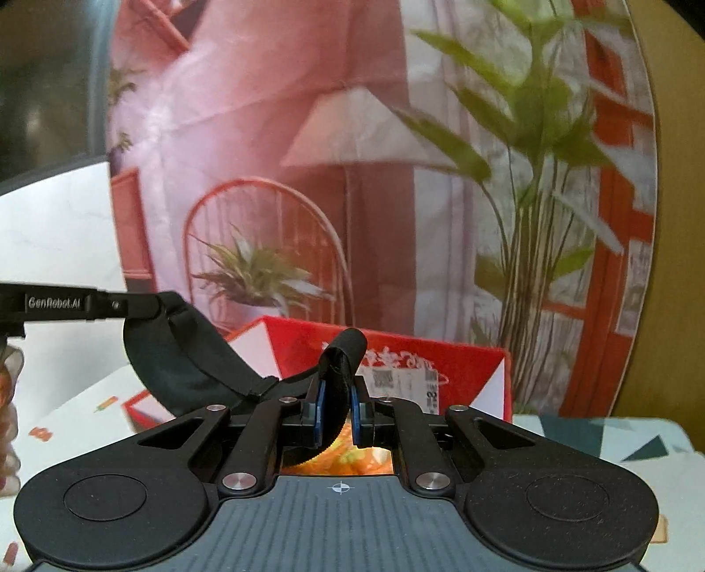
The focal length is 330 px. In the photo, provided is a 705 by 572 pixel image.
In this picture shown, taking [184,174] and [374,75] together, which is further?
[184,174]

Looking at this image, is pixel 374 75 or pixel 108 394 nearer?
pixel 374 75

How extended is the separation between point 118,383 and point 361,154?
588 mm

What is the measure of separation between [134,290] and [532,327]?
3.300 feet

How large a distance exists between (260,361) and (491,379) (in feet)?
0.929

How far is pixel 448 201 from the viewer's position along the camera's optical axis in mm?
451

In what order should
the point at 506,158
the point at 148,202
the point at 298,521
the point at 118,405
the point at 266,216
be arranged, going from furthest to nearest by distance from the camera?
the point at 148,202 > the point at 266,216 > the point at 118,405 > the point at 506,158 > the point at 298,521

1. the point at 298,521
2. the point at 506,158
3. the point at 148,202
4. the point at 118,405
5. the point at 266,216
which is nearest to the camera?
the point at 298,521

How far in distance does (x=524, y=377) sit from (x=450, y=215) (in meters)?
0.295

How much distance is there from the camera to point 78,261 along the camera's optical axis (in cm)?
87.8

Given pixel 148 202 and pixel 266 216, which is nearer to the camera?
pixel 266 216

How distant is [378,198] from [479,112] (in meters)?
0.209

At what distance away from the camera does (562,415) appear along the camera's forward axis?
1.529 feet

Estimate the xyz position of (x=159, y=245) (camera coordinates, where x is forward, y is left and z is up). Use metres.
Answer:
(0.734, 0.458, 0.154)

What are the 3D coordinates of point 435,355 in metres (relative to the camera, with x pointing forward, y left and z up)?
(0.343, -0.101, -0.053)

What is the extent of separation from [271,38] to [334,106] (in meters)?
0.204

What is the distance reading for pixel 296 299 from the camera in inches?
24.51

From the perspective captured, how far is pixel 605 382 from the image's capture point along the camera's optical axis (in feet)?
1.369

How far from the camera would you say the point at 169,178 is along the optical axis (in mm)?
646

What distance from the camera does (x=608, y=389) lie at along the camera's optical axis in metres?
0.416

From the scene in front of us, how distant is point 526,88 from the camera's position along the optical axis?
333 mm

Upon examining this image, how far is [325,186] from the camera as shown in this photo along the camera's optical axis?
20.38 inches

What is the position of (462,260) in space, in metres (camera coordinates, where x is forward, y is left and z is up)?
(0.475, -0.184, 0.071)
